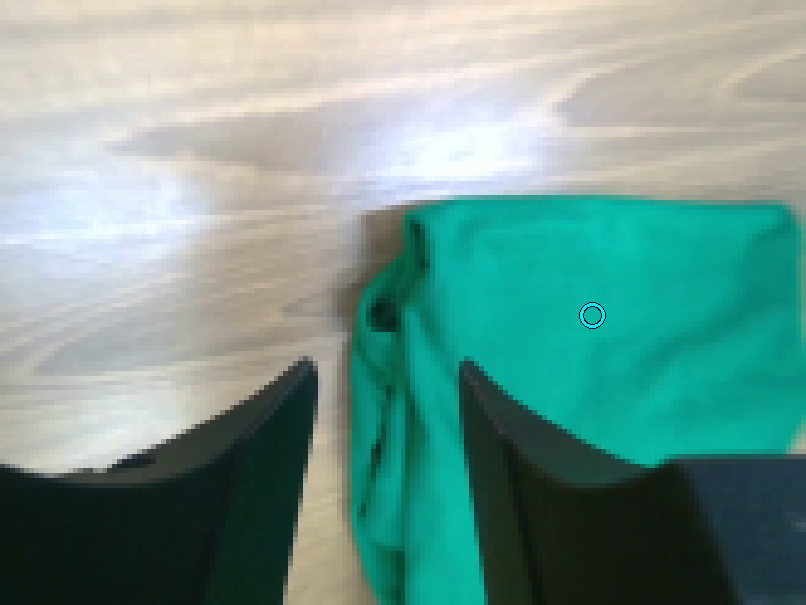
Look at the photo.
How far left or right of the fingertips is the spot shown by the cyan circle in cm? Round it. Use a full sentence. Lining my fingers up with the spot shown by the cyan circle takes a sideways move of 10 cm to the right.
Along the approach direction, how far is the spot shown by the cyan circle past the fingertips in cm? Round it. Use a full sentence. Moving straight along its axis, the tool tip reaches the level of the spot shown by the cyan circle after 8 cm.
